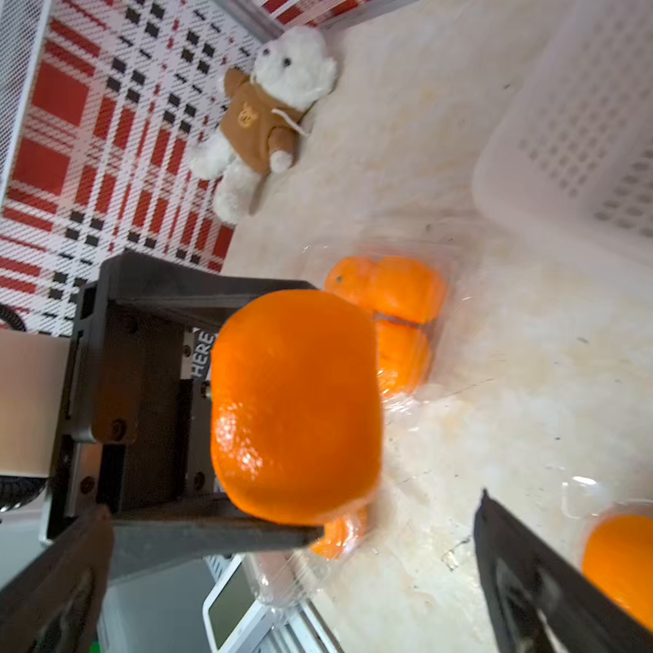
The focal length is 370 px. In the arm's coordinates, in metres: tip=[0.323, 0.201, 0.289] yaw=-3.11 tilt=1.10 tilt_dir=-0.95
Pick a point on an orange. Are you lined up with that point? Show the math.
Orange: pixel (296, 413)
Spot straight below the gripper: (565, 496)
Error right in the picture ~ 0.009 m, ignoring height (the point only appears left of the landing spot because of the viewpoint)
Error up in the picture ~ 0.027 m
Picture right, in the arm's axes = (cos(yaw), sin(yaw)) = (cos(-3.11), sin(-3.11)) = (-1.000, -0.032)
Picture up, in the arm's axes = (-sin(yaw), cos(yaw)) = (0.032, -1.000)
Move = error right * picture right + error up * picture up = 0.009 * (-1.000, -0.032) + 0.027 * (0.032, -1.000) = (-0.008, -0.027) m
New position = tip + move = (0.323, 0.201) + (-0.008, -0.027) = (0.315, 0.174) m
Distance to move = sqrt((-0.008)**2 + (-0.027)**2) = 0.028 m
Lined up (within 0.02 m)? 0.028 >= 0.02, so no
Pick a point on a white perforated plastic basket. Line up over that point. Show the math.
White perforated plastic basket: pixel (640, 166)
Spot straight below the gripper: (565, 496)
Error right in the picture ~ 0.099 m
Error up in the picture ~ 0.215 m
Picture right, in the arm's axes = (cos(yaw), sin(yaw)) = (cos(-3.11), sin(-3.11)) = (-1.000, -0.032)
Picture up, in the arm's axes = (-sin(yaw), cos(yaw)) = (0.032, -1.000)
Move = error right * picture right + error up * picture up = 0.099 * (-1.000, -0.032) + 0.215 * (0.032, -1.000) = (-0.092, -0.218) m
New position = tip + move = (0.323, 0.201) + (-0.092, -0.218) = (0.231, -0.017) m
Distance to move = sqrt((-0.092)**2 + (-0.218)**2) = 0.237 m
Lined up before the move (within 0.02 m)? 0.237 >= 0.02, so no
